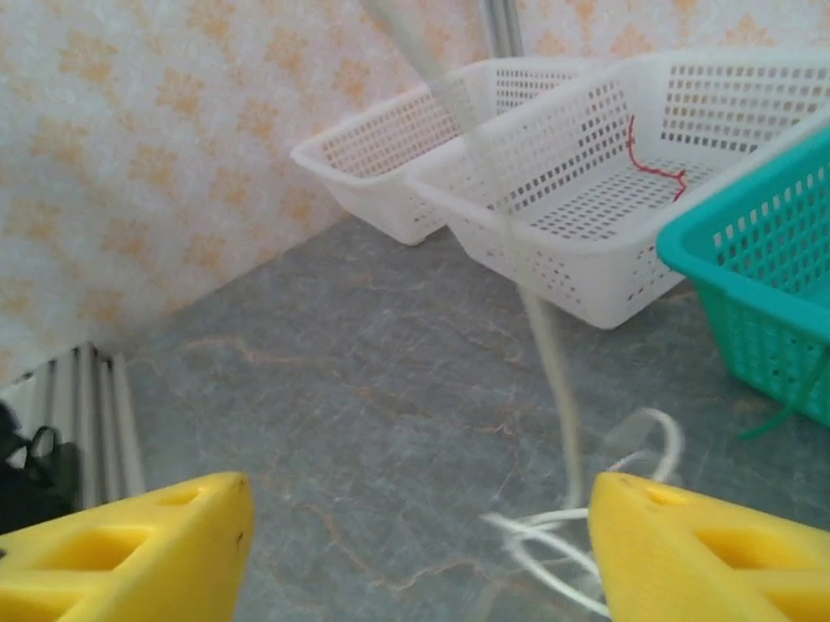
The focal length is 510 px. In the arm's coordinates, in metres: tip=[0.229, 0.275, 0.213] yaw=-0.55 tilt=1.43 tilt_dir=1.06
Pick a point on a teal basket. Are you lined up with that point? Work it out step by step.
Teal basket: at (750, 246)
Going straight down, the gripper lands: below the image
Error right in the image ≈ 0.180 m
Error up in the image ≈ 0.224 m
Image right, in the arm's axes = (cos(yaw), sin(yaw)) = (cos(-0.55), sin(-0.55)) = (0.853, -0.523)
Image up, in the arm's axes = (-sin(yaw), cos(yaw)) = (0.523, 0.853)
Move = error right × image right + error up × image up = 0.180 × (0.853, -0.523) + 0.224 × (0.523, 0.853) = (0.271, 0.097) m
Goal = tip + move = (0.229, 0.275) + (0.271, 0.097) = (0.500, 0.372) m
Distance to move = √(0.271² + 0.097²) = 0.288 m
Lined up (within 0.02 m)? 0.288 ≥ 0.02, so no
